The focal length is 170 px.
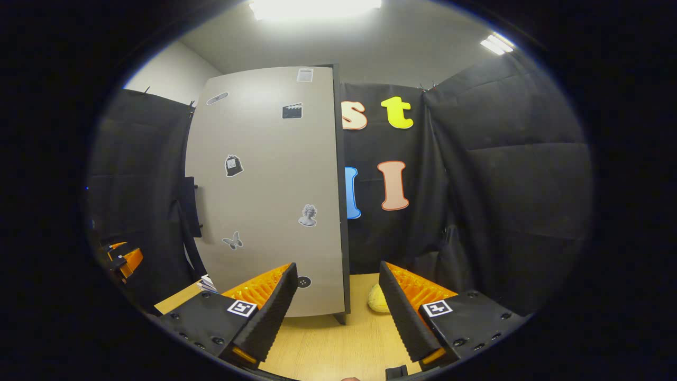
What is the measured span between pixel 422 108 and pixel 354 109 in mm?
481

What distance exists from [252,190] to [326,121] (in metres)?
0.23

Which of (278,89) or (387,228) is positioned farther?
(387,228)

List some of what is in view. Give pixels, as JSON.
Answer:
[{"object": "desk", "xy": [333, 349]}, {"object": "books", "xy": [207, 284]}]

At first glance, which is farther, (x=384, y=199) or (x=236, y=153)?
(x=384, y=199)

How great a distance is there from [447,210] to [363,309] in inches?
29.94

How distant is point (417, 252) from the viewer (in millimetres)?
902

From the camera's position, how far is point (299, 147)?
337mm

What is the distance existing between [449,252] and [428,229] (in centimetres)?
21.4

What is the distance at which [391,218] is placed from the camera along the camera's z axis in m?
0.91

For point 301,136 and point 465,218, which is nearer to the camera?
point 301,136

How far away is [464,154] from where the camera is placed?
66.7 centimetres

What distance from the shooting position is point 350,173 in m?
0.87

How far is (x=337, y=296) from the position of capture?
0.39 metres

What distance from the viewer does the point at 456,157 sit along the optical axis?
0.74 m

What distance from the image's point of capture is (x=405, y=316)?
0.234ft

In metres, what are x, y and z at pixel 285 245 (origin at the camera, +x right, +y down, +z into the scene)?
(-0.121, 0.129, 0.350)

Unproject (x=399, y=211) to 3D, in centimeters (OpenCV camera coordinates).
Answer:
(33.5, 11.2, 91.2)
